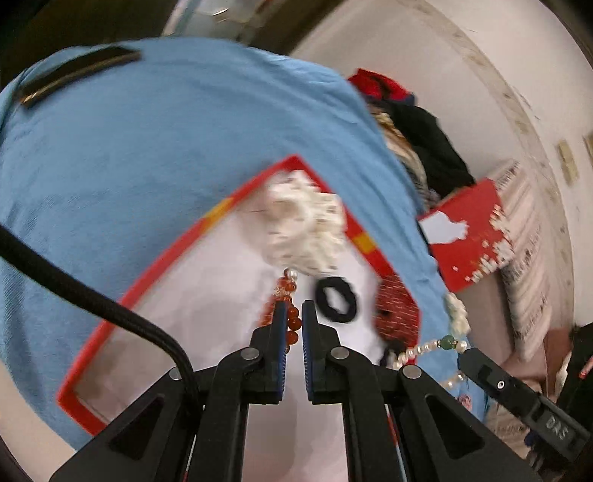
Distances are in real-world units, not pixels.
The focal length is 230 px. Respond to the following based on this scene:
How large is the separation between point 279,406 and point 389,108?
765mm

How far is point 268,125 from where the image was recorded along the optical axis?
0.850ft

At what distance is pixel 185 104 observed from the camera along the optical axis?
0.613 ft

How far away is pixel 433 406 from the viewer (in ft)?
0.172

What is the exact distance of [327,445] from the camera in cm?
13.6

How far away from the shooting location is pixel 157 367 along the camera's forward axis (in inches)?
3.81

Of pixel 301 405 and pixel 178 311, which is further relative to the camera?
pixel 301 405

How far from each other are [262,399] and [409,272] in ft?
1.172

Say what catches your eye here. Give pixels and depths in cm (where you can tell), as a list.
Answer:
- blue cloth (146, 127): 15.1 cm
- red-rimmed tray (167, 255): 11.1 cm
- red bead bracelet (288, 297)

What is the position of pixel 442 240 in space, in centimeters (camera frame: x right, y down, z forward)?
(35.7, -0.3, 48.6)

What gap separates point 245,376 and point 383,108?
0.732 meters

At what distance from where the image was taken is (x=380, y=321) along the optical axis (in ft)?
0.731

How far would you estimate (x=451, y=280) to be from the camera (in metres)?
0.506

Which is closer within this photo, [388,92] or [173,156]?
[173,156]

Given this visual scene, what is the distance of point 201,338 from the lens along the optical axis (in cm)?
12.1

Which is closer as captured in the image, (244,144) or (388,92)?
(244,144)

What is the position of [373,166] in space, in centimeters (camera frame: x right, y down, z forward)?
(15.7, -15.4, 43.9)

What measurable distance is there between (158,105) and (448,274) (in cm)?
66.3
